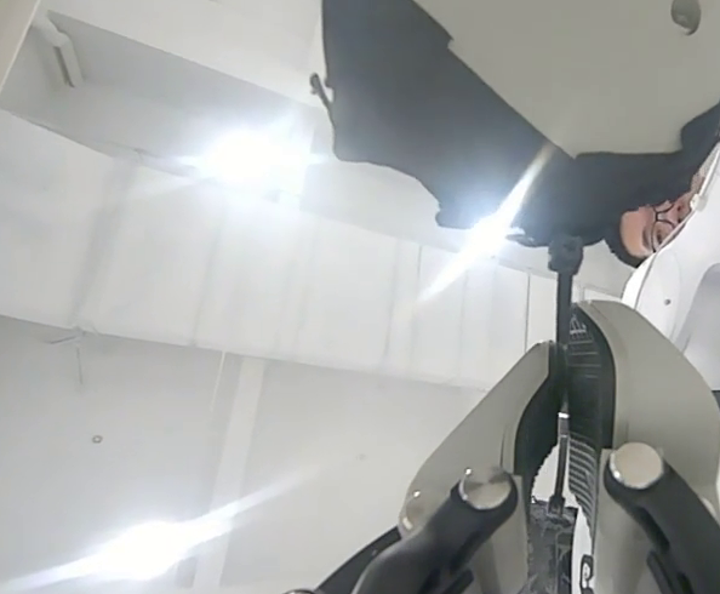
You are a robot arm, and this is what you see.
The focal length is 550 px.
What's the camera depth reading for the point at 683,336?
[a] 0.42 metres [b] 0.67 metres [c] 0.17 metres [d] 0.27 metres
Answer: a
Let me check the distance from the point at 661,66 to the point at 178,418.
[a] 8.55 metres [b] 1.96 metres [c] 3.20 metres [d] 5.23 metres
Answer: d
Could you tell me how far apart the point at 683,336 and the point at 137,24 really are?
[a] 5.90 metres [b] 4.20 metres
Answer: a
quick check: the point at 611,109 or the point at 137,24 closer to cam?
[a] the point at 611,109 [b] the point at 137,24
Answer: a
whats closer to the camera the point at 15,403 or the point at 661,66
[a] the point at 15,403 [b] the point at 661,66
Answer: b
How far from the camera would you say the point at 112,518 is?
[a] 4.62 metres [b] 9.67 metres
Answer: a
